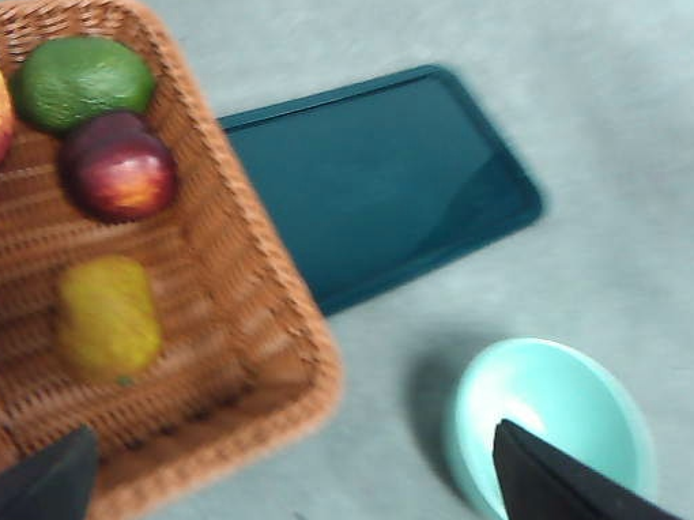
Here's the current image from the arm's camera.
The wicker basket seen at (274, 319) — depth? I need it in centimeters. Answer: 34.6
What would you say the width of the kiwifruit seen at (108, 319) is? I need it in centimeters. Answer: 4.8
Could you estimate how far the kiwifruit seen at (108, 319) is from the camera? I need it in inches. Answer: 12.1
